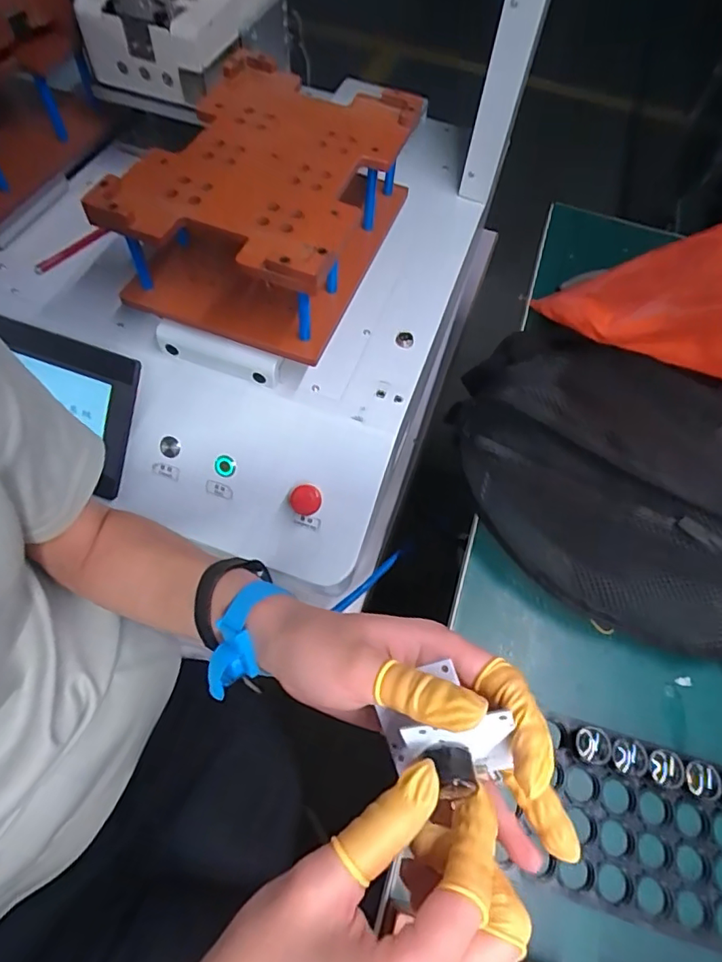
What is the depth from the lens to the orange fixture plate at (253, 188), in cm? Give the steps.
Edge pixels: (88, 192), (361, 283)
Physical span parallel to the image plane ≈ 26.3 cm
Span in the image = √((361 - 88)² + (283 - 192)²) = 288 px
Focal length ≈ 530 px
Depth = focal length · physical span / span in the image = 530 · 26.3 / 288 = 48.4 cm
